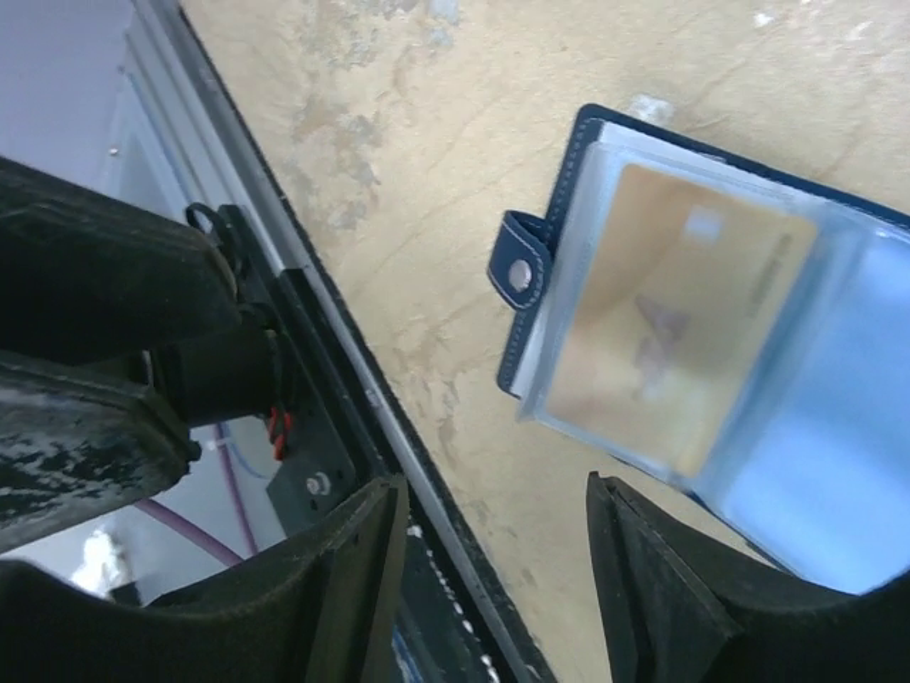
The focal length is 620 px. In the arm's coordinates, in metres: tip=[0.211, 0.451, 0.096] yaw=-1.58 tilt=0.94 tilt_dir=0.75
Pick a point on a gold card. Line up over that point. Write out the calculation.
Gold card: pixel (701, 255)
Where the gripper would land: (645, 443)
Offset right in the picture ≈ 0.020 m
Offset up in the picture ≈ 0.058 m
Picture right, in the arm's axes = (cos(yaw), sin(yaw)) = (cos(-1.58), sin(-1.58)) = (-0.009, -1.000)
Picture up, in the arm's axes = (-sin(yaw), cos(yaw)) = (1.000, -0.009)
Move = offset right * picture right + offset up * picture up = 0.020 * (-0.009, -1.000) + 0.058 * (1.000, -0.009) = (0.058, -0.021) m
Target = tip + move = (0.211, 0.451) + (0.058, -0.021) = (0.269, 0.430) m
Distance to move = sqrt(0.058^2 + (-0.021)^2) = 0.062 m
Lined up before the move (within 0.02 m)? 0.062 >= 0.02, so no
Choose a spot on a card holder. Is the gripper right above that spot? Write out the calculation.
Card holder: pixel (886, 281)
Where the gripper would land: (645, 443)
Offset right in the picture ≈ 0.065 m
Offset up in the picture ≈ 0.052 m
Picture right, in the arm's axes = (cos(yaw), sin(yaw)) = (cos(-1.58), sin(-1.58)) = (-0.009, -1.000)
Picture up, in the arm's axes = (-sin(yaw), cos(yaw)) = (1.000, -0.009)
Move = offset right * picture right + offset up * picture up = 0.065 * (-0.009, -1.000) + 0.052 * (1.000, -0.009) = (0.051, -0.065) m
Target = tip + move = (0.211, 0.451) + (0.051, -0.065) = (0.262, 0.386) m
Distance to move = sqrt(0.051^2 + (-0.065)^2) = 0.083 m
Lined up (within 0.02 m)? 0.083 >= 0.02, so no
